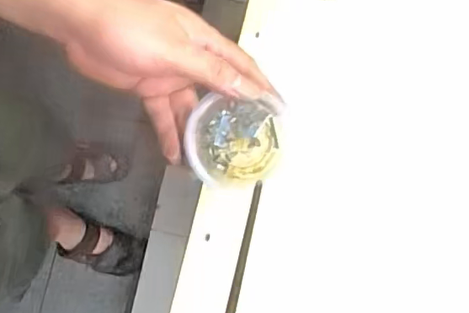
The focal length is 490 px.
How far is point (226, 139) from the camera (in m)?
0.363
